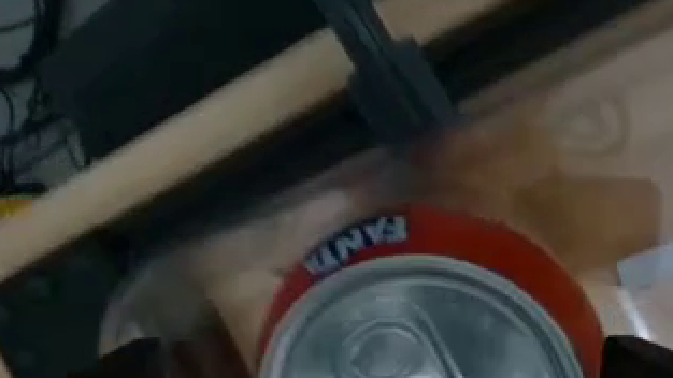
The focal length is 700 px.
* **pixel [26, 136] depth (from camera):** 110 centimeters
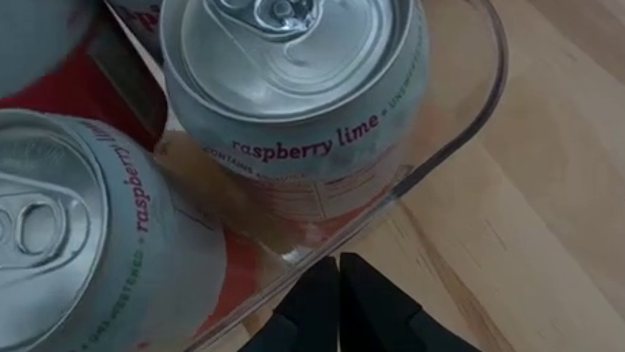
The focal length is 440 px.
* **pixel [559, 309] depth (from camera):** 19 centimeters
